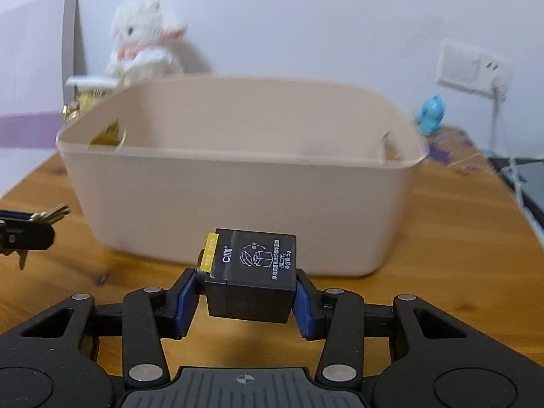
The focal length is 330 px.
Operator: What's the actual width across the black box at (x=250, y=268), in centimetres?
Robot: Around 3.6 centimetres
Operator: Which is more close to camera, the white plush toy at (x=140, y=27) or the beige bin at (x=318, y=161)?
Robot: The beige bin
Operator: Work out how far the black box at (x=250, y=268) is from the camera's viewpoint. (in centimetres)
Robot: Around 12.4 centimetres
